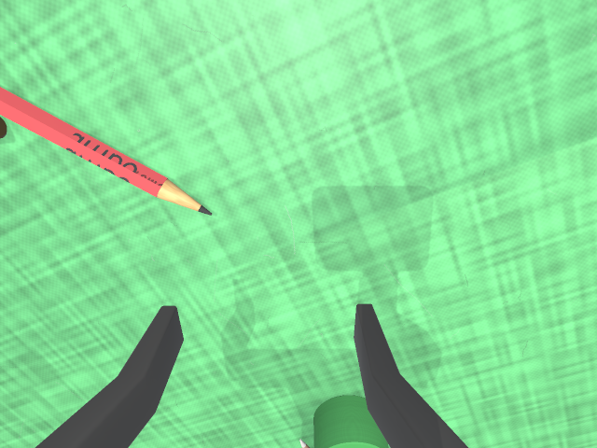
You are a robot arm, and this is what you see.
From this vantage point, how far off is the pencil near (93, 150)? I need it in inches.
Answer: 5.1 in or so.
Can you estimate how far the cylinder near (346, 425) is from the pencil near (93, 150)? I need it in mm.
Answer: I'd say 175 mm.
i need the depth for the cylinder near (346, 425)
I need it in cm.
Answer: 18.3 cm from the camera.
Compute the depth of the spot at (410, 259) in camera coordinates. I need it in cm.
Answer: I'd estimate 16.0 cm.
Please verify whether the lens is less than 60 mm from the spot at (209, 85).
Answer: no
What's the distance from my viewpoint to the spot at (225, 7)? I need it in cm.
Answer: Estimated at 11.8 cm.
